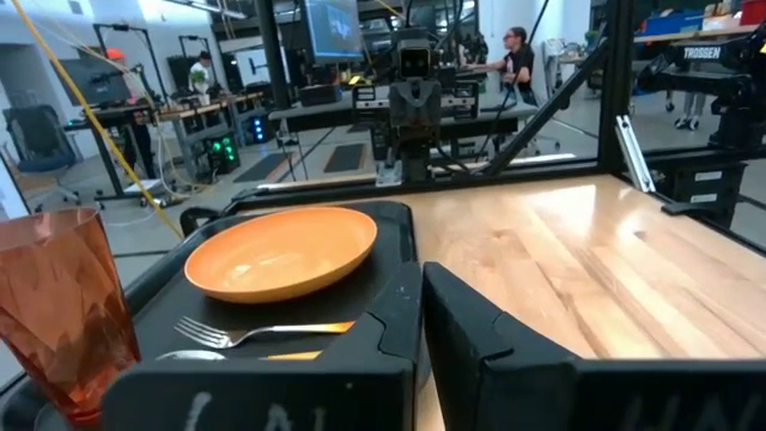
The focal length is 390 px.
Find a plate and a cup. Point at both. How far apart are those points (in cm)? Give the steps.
Plate: at (289, 252), depth ≈ 58.1 cm
Cup: at (67, 333), depth ≈ 28.8 cm
Offset across the image ≈ 10.1 cm
Depth offset = 58.1 − 28.8 = 29.3 cm
Straight-line distance = √(offset across the image² + depth offset²) = √(10.1² + 29.3²) = 31.0 cm
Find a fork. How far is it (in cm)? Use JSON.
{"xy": [217, 339], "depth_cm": 40.5}
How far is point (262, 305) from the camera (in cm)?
45.7
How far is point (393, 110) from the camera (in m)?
0.57
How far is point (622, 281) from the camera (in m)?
0.41
